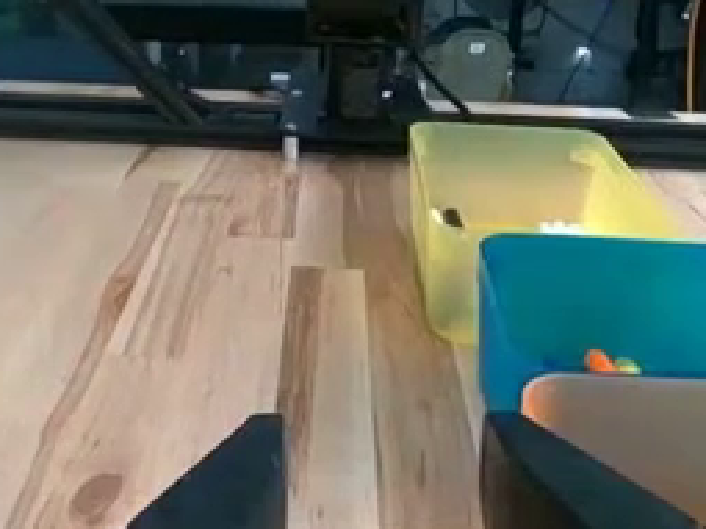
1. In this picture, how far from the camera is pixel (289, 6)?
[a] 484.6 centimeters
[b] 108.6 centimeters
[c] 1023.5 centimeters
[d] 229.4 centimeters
b
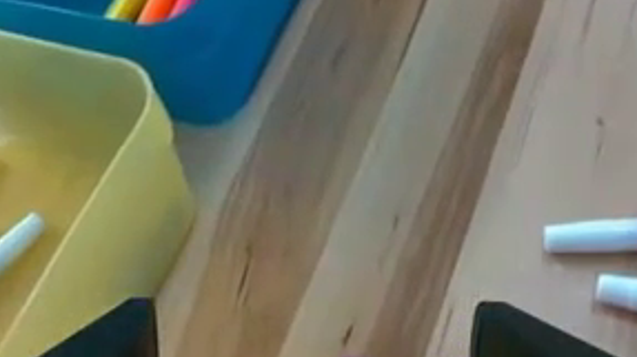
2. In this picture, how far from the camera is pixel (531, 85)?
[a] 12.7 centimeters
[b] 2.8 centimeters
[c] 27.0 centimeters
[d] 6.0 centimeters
c
